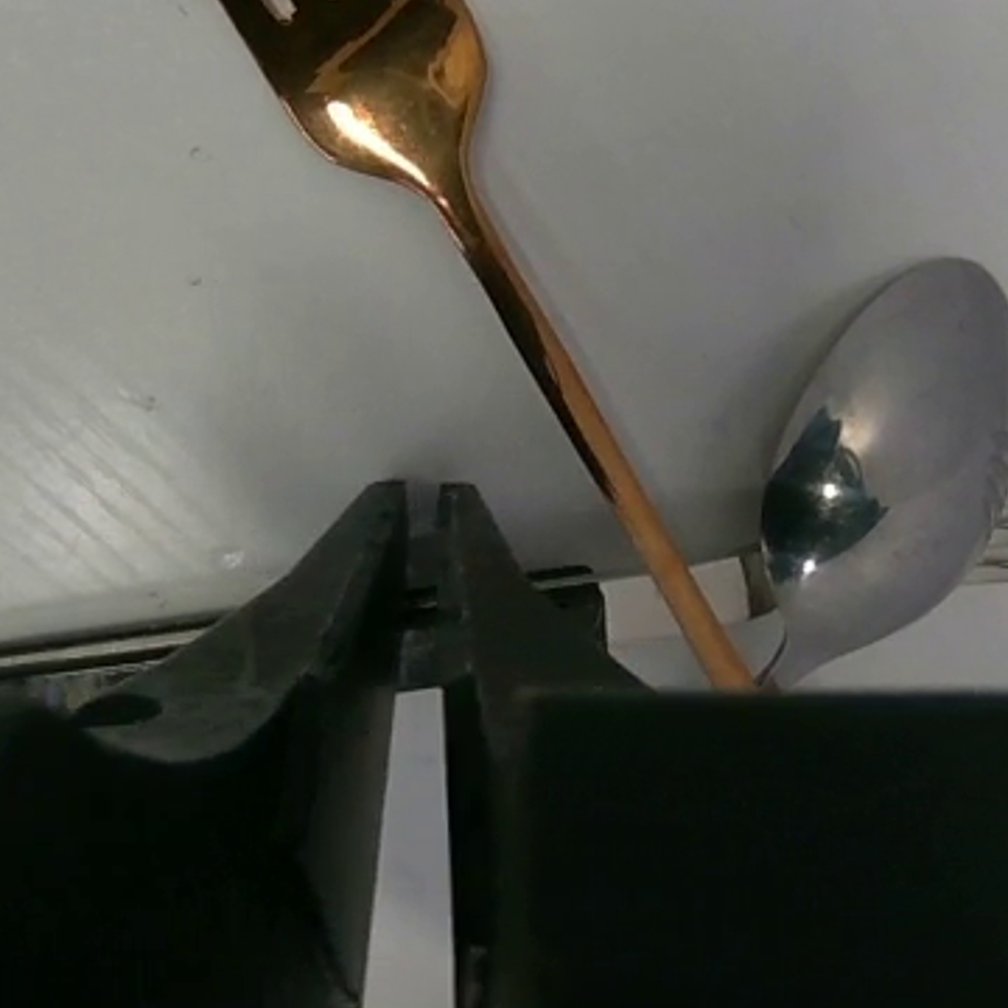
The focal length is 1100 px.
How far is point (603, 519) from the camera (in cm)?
15.6
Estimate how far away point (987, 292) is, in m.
0.148
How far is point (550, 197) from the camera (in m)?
0.136
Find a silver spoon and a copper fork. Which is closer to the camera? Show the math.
Silver spoon: at (894, 469), depth ≈ 15.5 cm
Copper fork: at (376, 57), depth ≈ 12.4 cm
Depths: 12.4 < 15.5
Closer: copper fork
